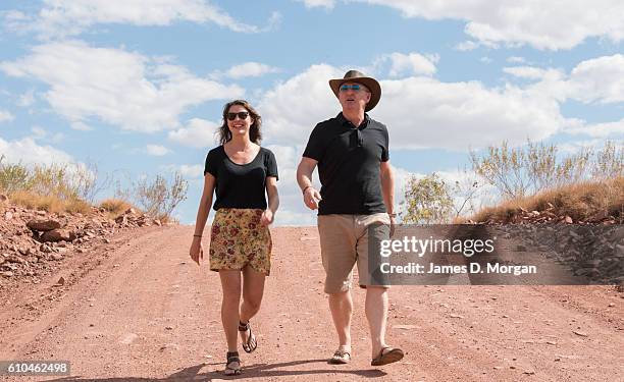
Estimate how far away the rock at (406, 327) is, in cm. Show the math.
Endpoints: (392, 327), (417, 327)
Actual span ≈ 26.9 cm
Apparent span = 417 - 392 = 25 px
Focal length ≈ 730 px
Distance from the camera = focal length · actual span / apparent span = 730 · 26.9 / 25 = 785.5 cm
